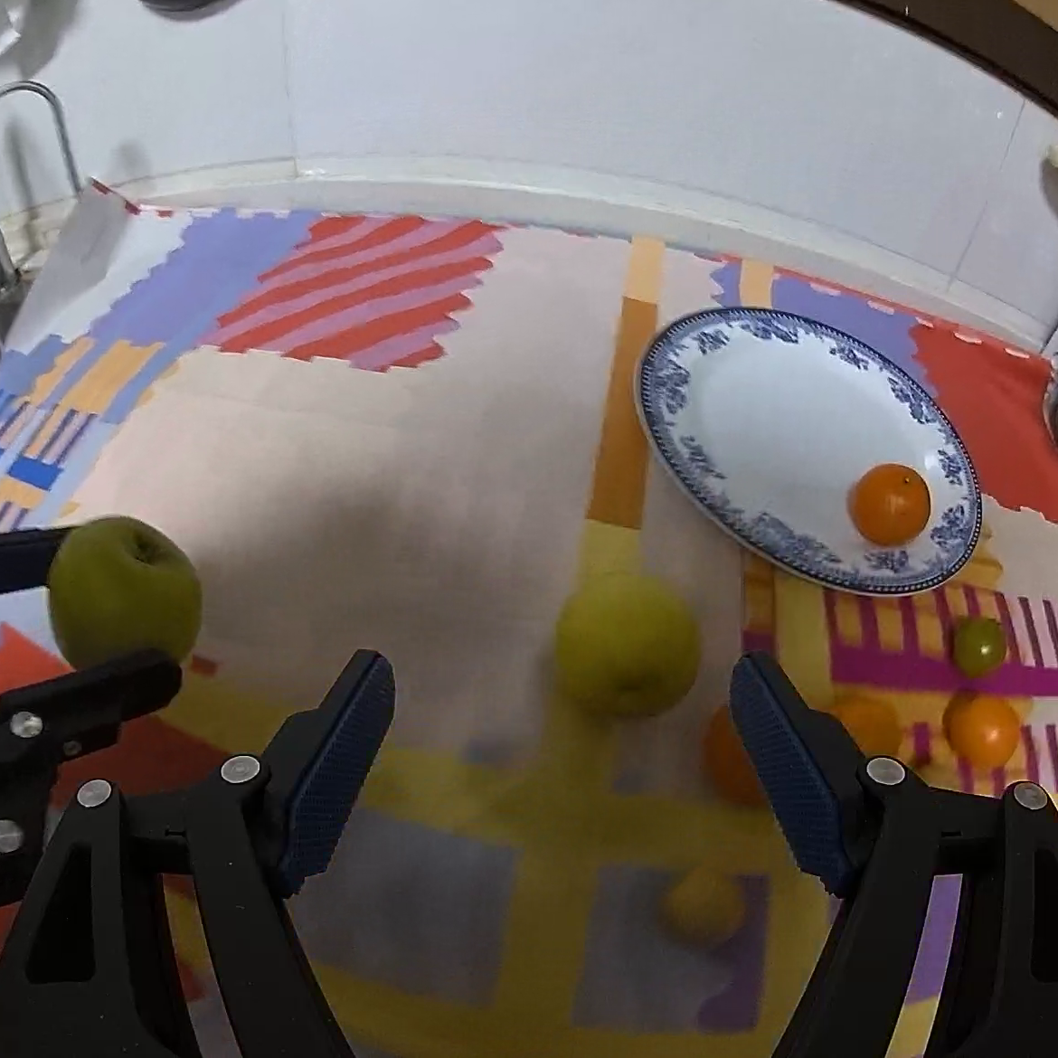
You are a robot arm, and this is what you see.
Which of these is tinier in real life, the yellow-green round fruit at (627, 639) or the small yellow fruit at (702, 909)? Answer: small yellow fruit
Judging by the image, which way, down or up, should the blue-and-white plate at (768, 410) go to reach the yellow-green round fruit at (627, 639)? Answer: down
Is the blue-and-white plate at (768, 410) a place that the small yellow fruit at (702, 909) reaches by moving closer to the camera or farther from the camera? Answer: farther
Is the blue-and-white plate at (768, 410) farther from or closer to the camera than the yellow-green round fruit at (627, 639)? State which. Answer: farther
